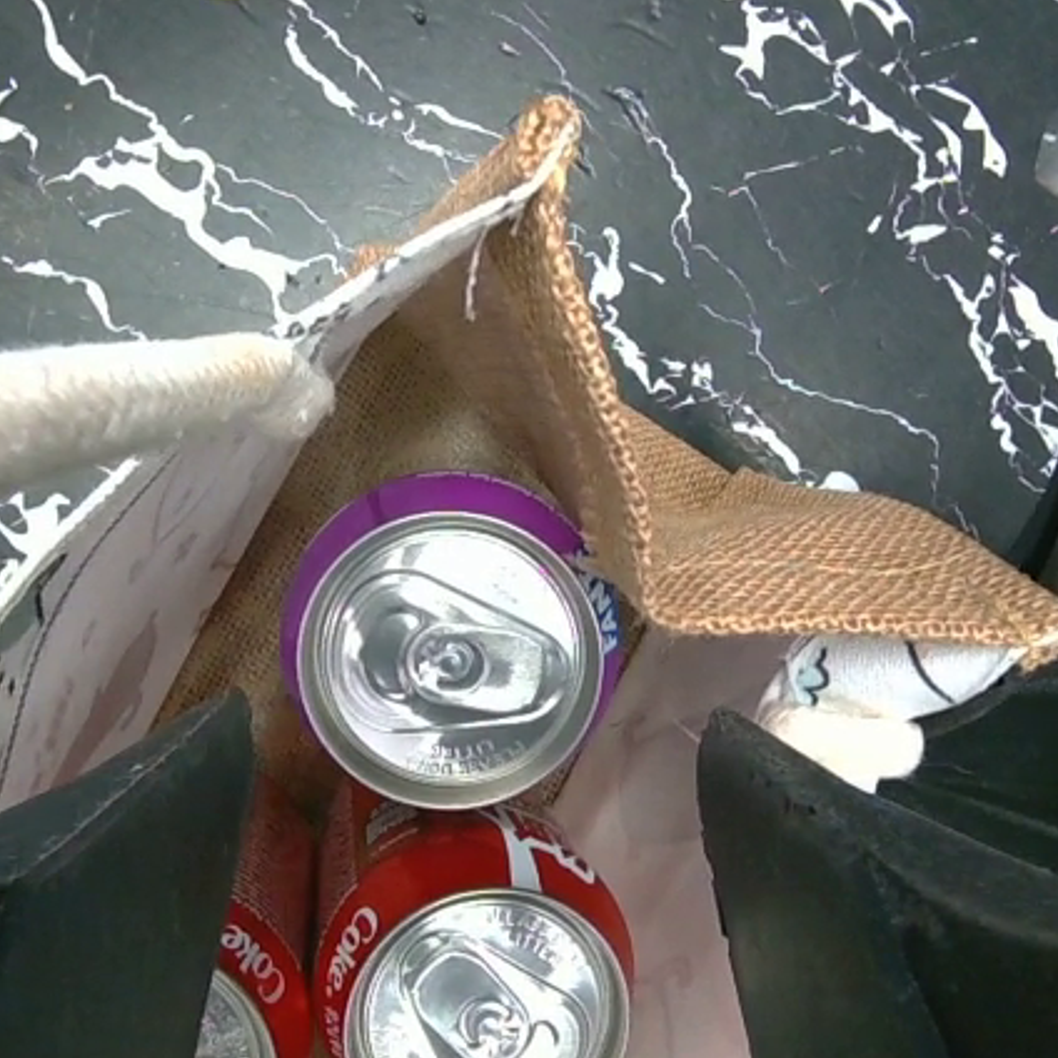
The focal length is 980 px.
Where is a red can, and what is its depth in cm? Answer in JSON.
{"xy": [475, 954], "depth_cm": 17.9}
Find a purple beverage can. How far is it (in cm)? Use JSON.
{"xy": [452, 637], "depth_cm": 17.3}
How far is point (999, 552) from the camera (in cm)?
31.2
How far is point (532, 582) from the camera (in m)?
0.173
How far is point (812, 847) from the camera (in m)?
0.096
